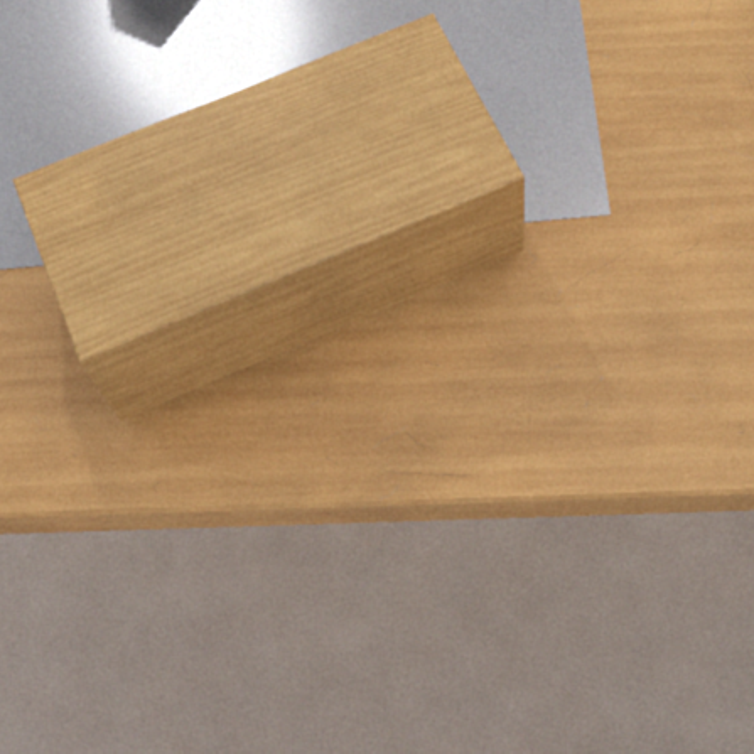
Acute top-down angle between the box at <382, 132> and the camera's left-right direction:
23 deg
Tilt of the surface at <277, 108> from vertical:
90 deg
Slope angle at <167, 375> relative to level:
90 deg
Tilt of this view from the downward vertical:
24 deg
